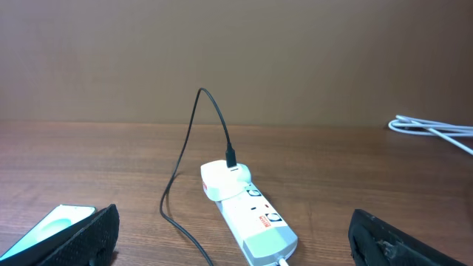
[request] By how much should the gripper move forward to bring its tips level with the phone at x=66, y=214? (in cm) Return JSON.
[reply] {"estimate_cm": 19.2}
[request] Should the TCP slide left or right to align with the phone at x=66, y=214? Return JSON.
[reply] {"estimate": "left"}
